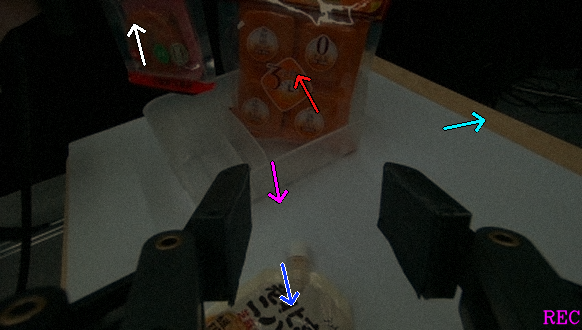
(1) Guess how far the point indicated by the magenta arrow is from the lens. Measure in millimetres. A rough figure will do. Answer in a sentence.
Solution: The camera depth at the point indicated by the magenta arrow is 335 mm.
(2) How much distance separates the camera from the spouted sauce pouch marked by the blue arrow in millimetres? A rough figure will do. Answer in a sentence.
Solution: In camera coordinates, the spouted sauce pouch marked by the blue arrow has a depth of 236 mm.
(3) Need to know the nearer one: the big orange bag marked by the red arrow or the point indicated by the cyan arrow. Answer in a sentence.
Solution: Of the big orange bag marked by the red arrow and the point indicated by the cyan arrow, nearest the camera position is the big orange bag marked by the red arrow.
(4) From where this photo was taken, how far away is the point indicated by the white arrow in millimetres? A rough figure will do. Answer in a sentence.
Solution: Along the camera's viewing axis, the point indicated by the white arrow is 274 mm out.
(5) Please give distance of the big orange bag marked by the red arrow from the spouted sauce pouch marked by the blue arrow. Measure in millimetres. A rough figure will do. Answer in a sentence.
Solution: The actual distance between the big orange bag marked by the red arrow and the spouted sauce pouch marked by the blue arrow is close to 237 mm.
